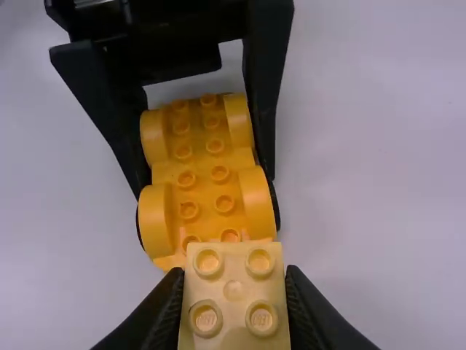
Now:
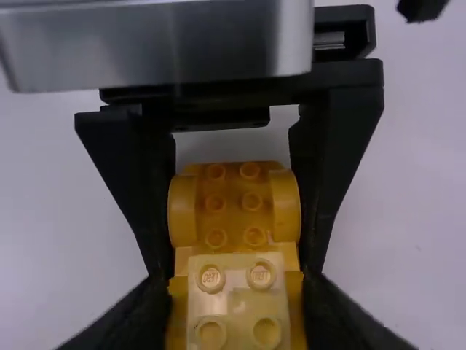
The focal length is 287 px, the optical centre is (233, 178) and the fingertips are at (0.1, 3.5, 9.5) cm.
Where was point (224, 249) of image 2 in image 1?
[191, 159]
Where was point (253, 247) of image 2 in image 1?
[214, 154]
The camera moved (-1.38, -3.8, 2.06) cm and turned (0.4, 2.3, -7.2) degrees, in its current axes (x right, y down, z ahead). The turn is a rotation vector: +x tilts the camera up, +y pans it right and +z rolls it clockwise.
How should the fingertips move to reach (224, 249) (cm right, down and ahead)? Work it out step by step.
Same point in image 1: (191, 159)
Lens distortion: small
With the camera's turn undone = (191, 159) rotated by (-0.4, -2.3, 7.2) degrees = (182, 155)
Shift in y = 155 - 249 = -94 px
Pixels from centre = 155 - 178 = -23 px
Depth = (focal length * move down - pixels from centre * move ahead) / shift = (287 * (-3.8) - (-23) * 2.06) / (-94) = (-1090.6 - (-47.38)) / (-94) = -1043.22 / (-94) = 11.1 cm
Right of the camera = (x - centre x) * depth / focal length = (224 - 233) * 11.1 / 287 = -0.3 cm
Down from the camera = (y - centre y) * depth / focal length = (249 - 178) * 11.1 / 287 = 2.7 cm
Offset = (right, down, depth) - fingertips = (-0.3, 2.7, 11.1) - (0.1, 3.5, 9.5) = (-0.4, -0.8, 1.6) cm
Between the fingers? no
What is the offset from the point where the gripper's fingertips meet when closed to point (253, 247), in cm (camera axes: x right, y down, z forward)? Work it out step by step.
Same point in image 1: (214, 154)
Lens distortion: small
With the camera's turn undone = (214, 154) rotated by (-0.4, -2.3, 7.2) degrees = (205, 153)
Shift in y = 153 - 247 = -94 px
Pixels from centre = 153 - 178 = -25 px
Depth = (focal length * move down - pixels from centre * move ahead) / shift = (287 * (-3.8) - (-25) * 2.06) / (-94) = (-1090.6 - (-51.5)) / (-94) = -1039.1 / (-94) = 11.1 cm
Right of the camera = (x - centre x) * depth / focal length = (253 - 233) * 11.1 / 287 = 0.8 cm
Down from the camera = (y - centre y) * depth / focal length = (247 - 178) * 11.1 / 287 = 2.7 cm
Offset = (right, down, depth) - fingertips = (0.8, 2.7, 11.1) - (0.1, 3.5, 9.5) = (0.7, -0.8, 1.6) cm
Between the fingers? no
